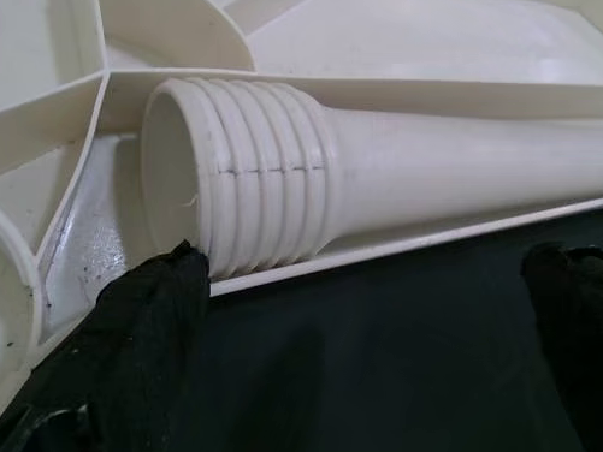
Depth-wise, which is further back, the point at 337,4 or the point at 566,398?
Options: the point at 566,398 | the point at 337,4
=> the point at 337,4
Depth-wise, which is further back, the point at 1,172 or the point at 395,305?
Options: the point at 1,172 | the point at 395,305
=> the point at 395,305
Depth-wise, which is further back, the point at 348,6 or the point at 562,249?
Options: the point at 348,6 | the point at 562,249
=> the point at 348,6
How far does the point at 166,281 lie from the point of view of this shot?
Options: 5.4 centimeters | 12.6 centimeters | 8.2 centimeters
=> 8.2 centimeters
How far from the point at 166,281 is the point at 1,172?
Options: 2.7 centimeters | 6.4 centimeters | 4.1 centimeters
=> 6.4 centimeters
